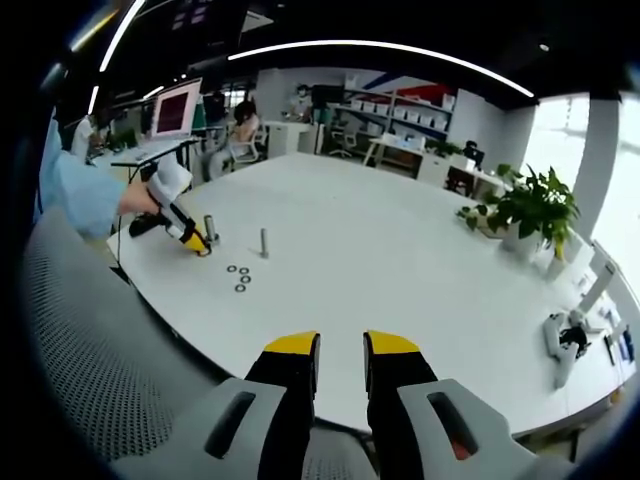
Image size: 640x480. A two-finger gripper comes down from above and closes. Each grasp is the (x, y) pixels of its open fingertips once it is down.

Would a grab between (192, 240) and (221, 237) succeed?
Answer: No

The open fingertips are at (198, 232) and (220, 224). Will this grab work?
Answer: Yes

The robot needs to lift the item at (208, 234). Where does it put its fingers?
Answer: [[195, 232], [222, 231]]

